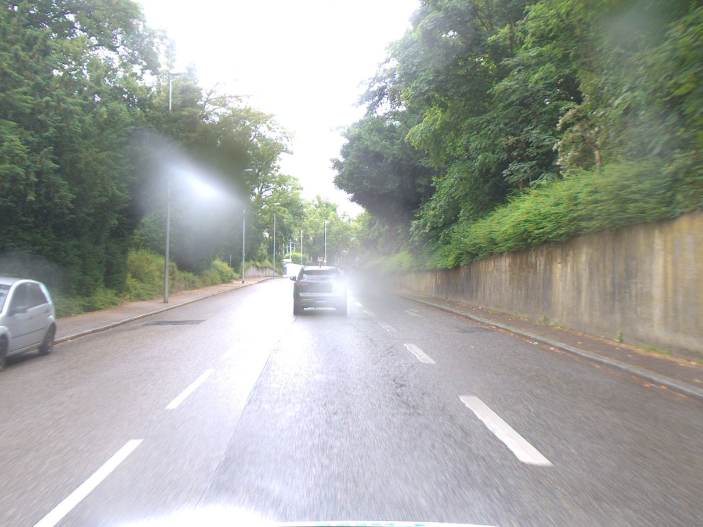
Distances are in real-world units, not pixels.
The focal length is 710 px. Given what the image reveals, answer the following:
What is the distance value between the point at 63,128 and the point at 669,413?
1606 centimetres

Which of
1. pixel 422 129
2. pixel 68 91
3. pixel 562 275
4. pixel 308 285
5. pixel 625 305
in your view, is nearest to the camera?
pixel 625 305

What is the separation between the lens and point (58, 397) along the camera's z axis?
29.7ft

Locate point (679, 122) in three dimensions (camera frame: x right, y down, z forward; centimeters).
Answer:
(607, -249, 1327)

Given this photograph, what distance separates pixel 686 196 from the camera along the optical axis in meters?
11.9

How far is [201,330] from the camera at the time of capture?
1952 centimetres

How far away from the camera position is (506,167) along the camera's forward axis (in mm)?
26017

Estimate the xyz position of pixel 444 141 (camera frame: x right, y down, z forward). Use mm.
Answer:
(4327, -5388, 32972)

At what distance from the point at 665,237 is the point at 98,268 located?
781 inches

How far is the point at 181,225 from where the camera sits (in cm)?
4192

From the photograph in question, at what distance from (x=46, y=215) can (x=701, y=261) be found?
17.0 meters

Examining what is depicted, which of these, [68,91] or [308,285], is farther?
[308,285]

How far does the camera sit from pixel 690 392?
30.2 feet

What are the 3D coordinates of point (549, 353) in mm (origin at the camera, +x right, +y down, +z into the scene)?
(3831, 1655, 13849)

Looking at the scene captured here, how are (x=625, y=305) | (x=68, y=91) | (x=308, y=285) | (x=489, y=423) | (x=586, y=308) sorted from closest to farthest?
1. (x=489, y=423)
2. (x=625, y=305)
3. (x=586, y=308)
4. (x=68, y=91)
5. (x=308, y=285)

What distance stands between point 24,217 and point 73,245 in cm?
291

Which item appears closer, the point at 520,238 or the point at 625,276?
the point at 625,276

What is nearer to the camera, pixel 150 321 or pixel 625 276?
pixel 625 276

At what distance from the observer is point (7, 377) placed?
11.4 m

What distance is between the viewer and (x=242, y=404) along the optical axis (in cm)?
819

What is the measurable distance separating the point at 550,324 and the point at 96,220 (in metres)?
14.9

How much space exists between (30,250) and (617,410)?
16630mm

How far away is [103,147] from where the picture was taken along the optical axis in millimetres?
23659
